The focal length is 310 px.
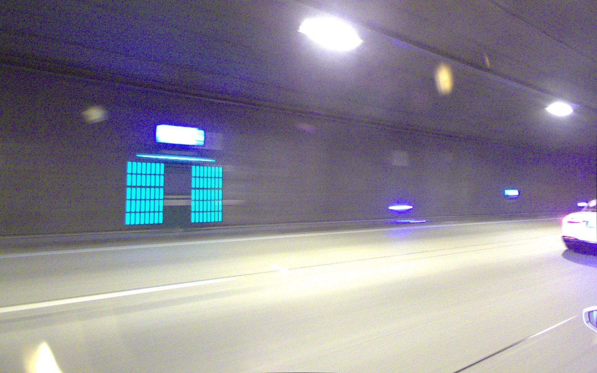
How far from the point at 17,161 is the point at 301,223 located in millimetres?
8203

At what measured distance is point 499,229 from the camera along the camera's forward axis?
449 inches

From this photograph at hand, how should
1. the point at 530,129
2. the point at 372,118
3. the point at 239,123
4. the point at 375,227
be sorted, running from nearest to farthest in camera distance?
the point at 239,123, the point at 375,227, the point at 372,118, the point at 530,129

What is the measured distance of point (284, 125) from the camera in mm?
11566

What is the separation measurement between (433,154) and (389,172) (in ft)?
11.1

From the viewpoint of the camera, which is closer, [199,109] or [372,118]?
[199,109]

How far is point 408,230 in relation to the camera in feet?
34.9

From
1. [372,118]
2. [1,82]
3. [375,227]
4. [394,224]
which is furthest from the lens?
[372,118]

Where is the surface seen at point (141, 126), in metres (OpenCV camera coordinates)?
(-4.74, -1.77, 9.08)

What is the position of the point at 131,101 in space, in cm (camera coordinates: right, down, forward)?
(-499, -246, 901)

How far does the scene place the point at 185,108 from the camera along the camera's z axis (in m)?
9.78

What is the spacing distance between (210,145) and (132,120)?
2305mm

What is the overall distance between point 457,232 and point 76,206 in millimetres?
11699

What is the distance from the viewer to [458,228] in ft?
37.7

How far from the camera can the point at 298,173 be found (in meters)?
11.8

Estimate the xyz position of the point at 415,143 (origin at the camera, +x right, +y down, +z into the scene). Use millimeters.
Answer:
(5675, -2154, 15191)

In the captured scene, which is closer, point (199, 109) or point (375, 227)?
point (199, 109)

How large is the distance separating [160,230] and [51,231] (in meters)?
2.62

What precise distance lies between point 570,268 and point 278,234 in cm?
688

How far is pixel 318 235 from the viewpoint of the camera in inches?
369

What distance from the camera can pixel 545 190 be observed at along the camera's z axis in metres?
21.9

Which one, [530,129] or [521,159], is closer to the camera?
[530,129]

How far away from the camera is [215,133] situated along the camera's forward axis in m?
10.2
